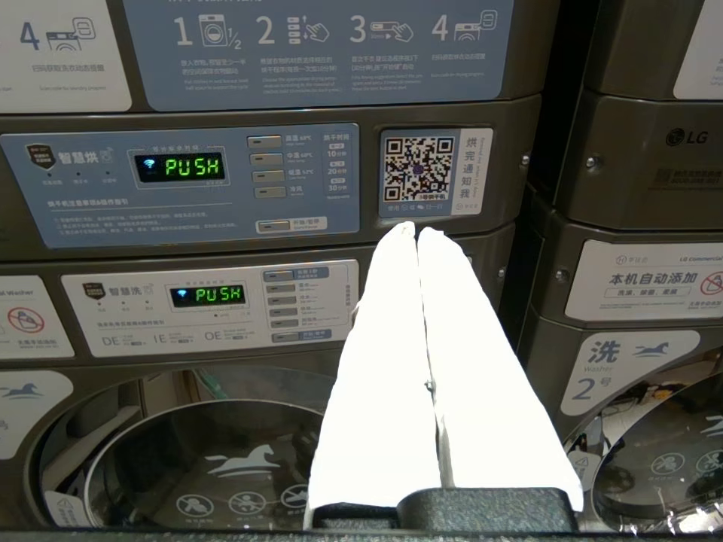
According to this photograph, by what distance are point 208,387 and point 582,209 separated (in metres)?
0.46

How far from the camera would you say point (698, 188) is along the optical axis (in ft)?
1.55

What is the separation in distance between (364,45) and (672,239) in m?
0.37

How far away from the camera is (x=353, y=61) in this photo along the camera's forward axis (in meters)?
0.38

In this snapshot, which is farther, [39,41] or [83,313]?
[83,313]

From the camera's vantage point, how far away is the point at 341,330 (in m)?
0.54

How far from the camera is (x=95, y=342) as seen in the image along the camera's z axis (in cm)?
51.5

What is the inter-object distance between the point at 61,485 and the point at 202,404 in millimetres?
252

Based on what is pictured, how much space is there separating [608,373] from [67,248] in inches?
24.48

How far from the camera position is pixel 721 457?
76.9 cm

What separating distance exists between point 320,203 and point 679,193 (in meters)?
0.35

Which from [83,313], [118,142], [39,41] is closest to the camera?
[39,41]

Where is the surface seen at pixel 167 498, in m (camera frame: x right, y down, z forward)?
(-0.276, 0.325, 0.705)

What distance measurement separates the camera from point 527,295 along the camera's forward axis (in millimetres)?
606

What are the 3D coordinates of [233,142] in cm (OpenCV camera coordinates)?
(-10.4, -10.4, 40.5)

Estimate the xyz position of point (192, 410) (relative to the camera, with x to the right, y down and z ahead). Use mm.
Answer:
(-205, 170, 604)

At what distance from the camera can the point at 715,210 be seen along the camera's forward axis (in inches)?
19.21

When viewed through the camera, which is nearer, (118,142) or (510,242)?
(118,142)

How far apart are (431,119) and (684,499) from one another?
2.734ft

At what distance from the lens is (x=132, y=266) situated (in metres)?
0.46

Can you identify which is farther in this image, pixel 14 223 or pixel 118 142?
pixel 14 223

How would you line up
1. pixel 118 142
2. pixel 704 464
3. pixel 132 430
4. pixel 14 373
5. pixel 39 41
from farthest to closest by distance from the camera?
1. pixel 704 464
2. pixel 132 430
3. pixel 14 373
4. pixel 118 142
5. pixel 39 41

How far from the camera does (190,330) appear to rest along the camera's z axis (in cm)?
51.1
